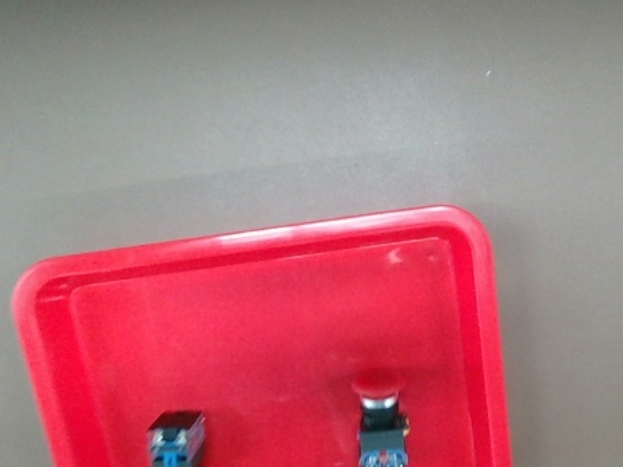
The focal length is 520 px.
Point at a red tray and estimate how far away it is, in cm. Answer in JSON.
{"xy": [252, 329], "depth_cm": 39.2}
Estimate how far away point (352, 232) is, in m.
0.36
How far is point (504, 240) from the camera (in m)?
0.39
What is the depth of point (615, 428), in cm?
42.8
